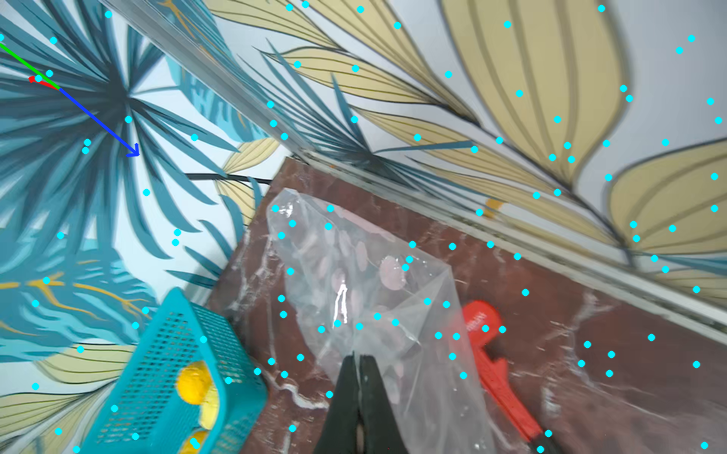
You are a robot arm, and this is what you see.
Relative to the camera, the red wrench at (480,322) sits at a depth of 0.264 m.
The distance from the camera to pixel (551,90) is 0.131 m.
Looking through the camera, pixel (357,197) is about 0.436 m away.
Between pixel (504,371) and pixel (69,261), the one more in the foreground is pixel (504,371).
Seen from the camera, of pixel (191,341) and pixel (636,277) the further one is pixel (191,341).
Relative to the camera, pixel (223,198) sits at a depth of 0.542 m.
